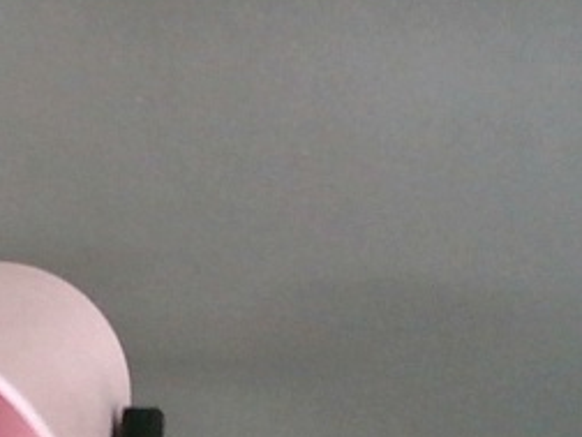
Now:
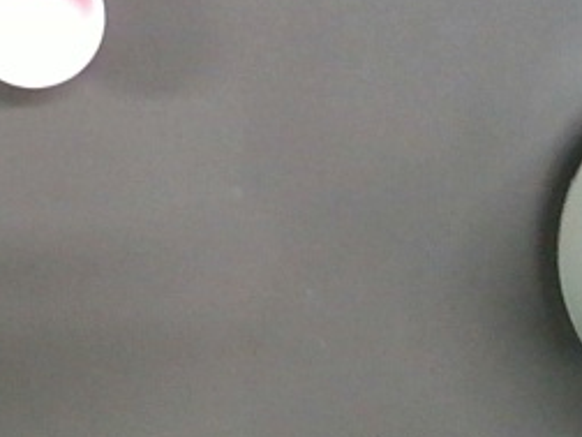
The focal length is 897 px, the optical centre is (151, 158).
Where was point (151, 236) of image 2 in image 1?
out of view
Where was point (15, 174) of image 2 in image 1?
out of view
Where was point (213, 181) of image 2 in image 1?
out of view
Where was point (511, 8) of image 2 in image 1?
out of view
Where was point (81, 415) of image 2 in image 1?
out of view
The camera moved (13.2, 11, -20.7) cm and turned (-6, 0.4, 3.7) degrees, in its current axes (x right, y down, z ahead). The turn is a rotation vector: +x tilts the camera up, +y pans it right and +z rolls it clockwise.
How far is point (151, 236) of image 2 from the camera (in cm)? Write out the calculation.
Match in image 1: out of view, so can't triangulate
Depth by eye ~ 59.2 cm
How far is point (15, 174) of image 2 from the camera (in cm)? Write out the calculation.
Match in image 1: out of view, so can't triangulate
Depth by eye ~ 58.4 cm
